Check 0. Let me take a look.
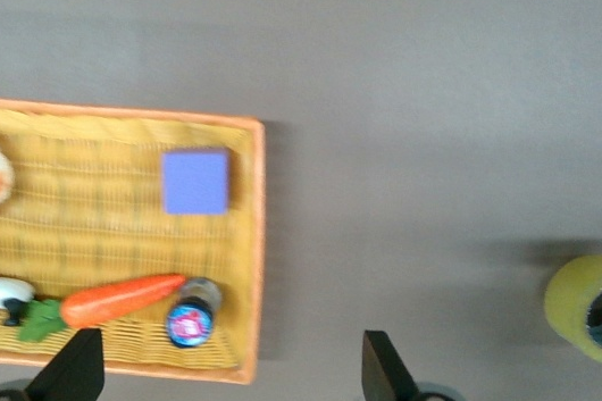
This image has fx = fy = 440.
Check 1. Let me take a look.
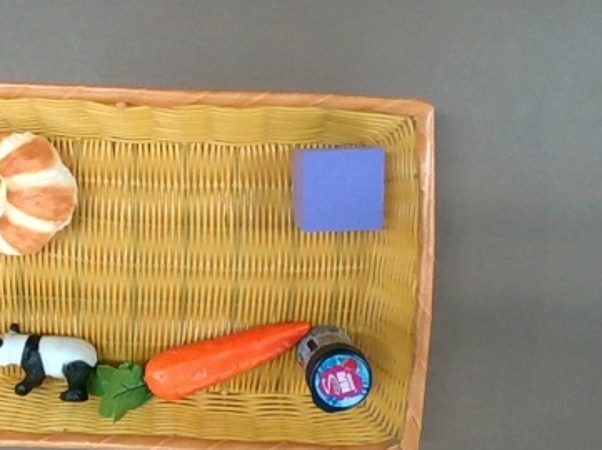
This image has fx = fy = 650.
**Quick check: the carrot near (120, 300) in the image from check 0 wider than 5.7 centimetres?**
Nope.

